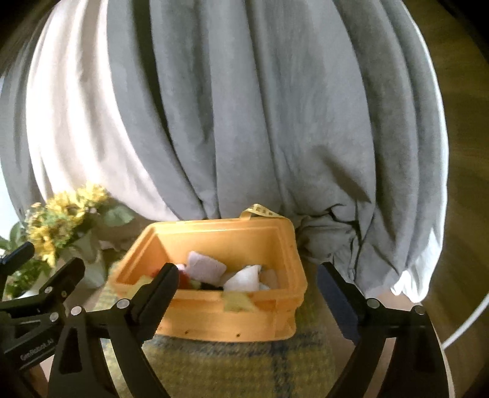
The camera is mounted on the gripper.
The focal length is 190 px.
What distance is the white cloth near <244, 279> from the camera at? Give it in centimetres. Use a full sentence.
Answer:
Measured from the camera, the white cloth near <244, 279> is 32.2cm away.
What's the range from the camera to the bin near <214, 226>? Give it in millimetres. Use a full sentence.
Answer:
Seen from the camera, the bin near <214, 226> lies at a depth of 369mm.
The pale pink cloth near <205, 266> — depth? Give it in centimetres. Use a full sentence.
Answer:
The camera sees the pale pink cloth near <205, 266> at a depth of 35.0cm.
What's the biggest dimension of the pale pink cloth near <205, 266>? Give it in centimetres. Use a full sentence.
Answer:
Judging from the image, the pale pink cloth near <205, 266> is about 7.9cm long.
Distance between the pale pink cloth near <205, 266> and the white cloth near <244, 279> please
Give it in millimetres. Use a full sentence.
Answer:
The white cloth near <244, 279> lies at a distance from the pale pink cloth near <205, 266> of about 84mm.
